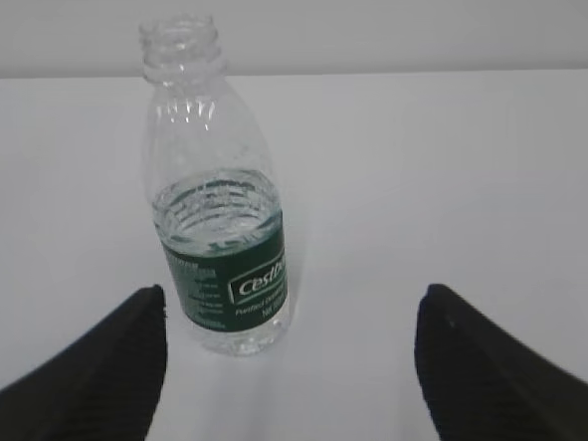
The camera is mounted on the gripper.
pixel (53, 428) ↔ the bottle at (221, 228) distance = 14.8 centimetres
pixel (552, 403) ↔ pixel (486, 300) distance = 22.5 centimetres
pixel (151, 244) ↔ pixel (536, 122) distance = 33.7 centimetres
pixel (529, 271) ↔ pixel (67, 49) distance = 54.9 centimetres
